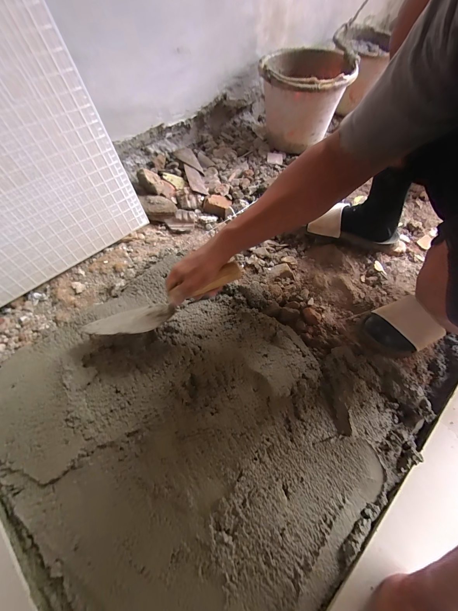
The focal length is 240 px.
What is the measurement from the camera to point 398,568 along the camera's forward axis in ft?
1.12

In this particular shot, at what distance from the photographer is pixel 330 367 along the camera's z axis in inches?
17.51

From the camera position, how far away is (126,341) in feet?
1.52

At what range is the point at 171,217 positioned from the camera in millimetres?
656

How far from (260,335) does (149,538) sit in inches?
13.67

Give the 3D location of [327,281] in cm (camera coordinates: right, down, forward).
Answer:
(23.8, -5.9, 57.4)

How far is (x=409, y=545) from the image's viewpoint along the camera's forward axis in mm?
359

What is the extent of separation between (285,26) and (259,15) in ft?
0.39

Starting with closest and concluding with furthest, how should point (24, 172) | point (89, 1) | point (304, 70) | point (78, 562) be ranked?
point (78, 562) < point (24, 172) < point (89, 1) < point (304, 70)

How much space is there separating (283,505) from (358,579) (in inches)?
5.51

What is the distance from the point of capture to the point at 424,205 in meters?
0.70

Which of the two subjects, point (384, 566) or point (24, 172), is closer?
point (384, 566)

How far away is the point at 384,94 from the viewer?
9.23 inches

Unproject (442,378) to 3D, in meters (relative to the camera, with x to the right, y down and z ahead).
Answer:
(0.424, 0.146, 0.473)

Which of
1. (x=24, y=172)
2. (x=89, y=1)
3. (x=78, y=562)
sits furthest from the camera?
(x=89, y=1)

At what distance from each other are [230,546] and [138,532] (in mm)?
133

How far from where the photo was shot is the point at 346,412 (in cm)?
41.4

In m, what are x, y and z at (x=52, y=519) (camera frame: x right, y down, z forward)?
(-0.257, 0.311, 0.346)

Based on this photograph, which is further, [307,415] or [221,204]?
[221,204]

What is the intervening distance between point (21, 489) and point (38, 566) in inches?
3.99

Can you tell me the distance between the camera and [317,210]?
34.3 cm

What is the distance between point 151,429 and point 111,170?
0.54m

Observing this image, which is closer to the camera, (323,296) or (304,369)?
(304,369)
